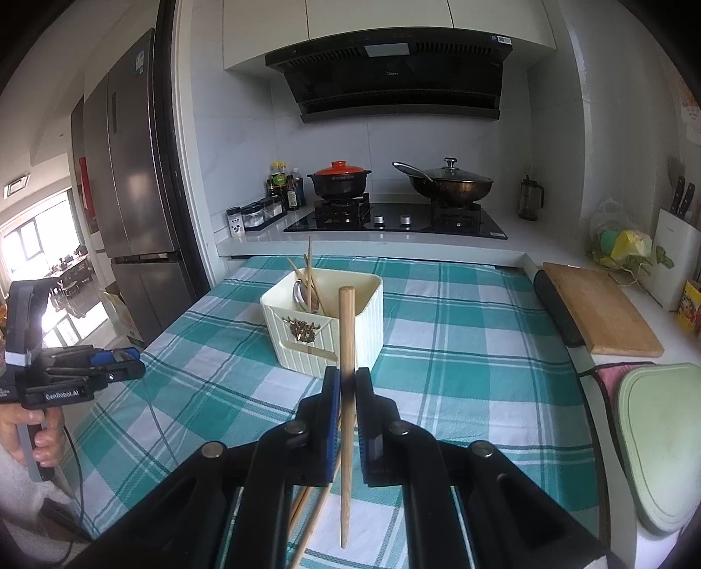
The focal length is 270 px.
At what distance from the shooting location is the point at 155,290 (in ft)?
3.615

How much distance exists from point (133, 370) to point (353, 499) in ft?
0.870

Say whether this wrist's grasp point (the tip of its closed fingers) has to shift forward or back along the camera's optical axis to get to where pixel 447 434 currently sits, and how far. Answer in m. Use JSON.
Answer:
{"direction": "forward", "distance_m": 0.170}

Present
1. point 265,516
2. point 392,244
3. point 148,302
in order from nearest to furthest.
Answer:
point 265,516
point 392,244
point 148,302

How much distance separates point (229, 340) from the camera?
506 millimetres

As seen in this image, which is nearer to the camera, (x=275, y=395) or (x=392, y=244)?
(x=275, y=395)

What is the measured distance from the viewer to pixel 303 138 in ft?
3.761

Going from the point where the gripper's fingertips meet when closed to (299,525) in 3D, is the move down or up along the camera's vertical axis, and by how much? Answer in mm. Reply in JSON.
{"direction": "down", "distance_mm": 204}

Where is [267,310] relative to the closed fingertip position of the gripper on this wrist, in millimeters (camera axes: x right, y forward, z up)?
(-112, 243, 24)

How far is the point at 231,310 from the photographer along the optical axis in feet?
1.988

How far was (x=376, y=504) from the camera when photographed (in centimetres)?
23.3

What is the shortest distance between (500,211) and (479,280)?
647 mm

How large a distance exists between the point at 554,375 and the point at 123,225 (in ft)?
5.390

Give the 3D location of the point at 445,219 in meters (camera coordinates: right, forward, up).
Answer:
(0.344, 0.854, 0.286)

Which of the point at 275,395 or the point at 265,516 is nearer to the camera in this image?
the point at 265,516

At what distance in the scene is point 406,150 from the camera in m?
1.063

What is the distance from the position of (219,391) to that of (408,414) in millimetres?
298

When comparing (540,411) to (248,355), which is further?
(248,355)

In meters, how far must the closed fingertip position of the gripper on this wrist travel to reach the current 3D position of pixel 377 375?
0.290

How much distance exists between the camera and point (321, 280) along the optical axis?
459mm

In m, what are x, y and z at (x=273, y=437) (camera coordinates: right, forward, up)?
(-0.020, 0.067, -0.038)

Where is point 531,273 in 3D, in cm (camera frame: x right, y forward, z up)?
(47.5, 56.6, 7.4)

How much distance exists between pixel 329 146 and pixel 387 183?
0.337 m

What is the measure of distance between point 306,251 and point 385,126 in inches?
29.17

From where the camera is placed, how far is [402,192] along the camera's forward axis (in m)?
1.171

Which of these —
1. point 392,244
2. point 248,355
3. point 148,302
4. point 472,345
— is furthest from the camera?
point 148,302

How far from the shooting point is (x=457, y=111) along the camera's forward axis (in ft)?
2.742
